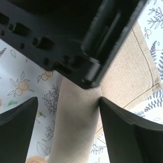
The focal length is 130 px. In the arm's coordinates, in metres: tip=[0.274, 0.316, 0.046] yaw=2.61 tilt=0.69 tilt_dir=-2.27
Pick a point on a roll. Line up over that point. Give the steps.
Roll: pixel (76, 125)
Going straight down, the gripper lands at: (68, 99)
Error right in the image ≈ 0.009 m
Error up in the image ≈ -0.031 m
Image right, in the arm's axes = (cos(yaw), sin(yaw)) = (cos(2.61), sin(2.61)) = (-0.862, 0.507)
Image up, in the arm's axes = (-sin(yaw), cos(yaw)) = (-0.507, -0.862)
Move = error right × image right + error up × image up = 0.009 × (-0.862, 0.507) + (-0.031) × (-0.507, -0.862) = (0.008, 0.031) m
Target = tip + move = (0.274, 0.316) + (0.008, 0.031) = (0.282, 0.347) m
Length of the move = √(0.008² + 0.031²) = 0.032 m
Lined up already (within 0.02 m)? 0.032 ≥ 0.02, so no
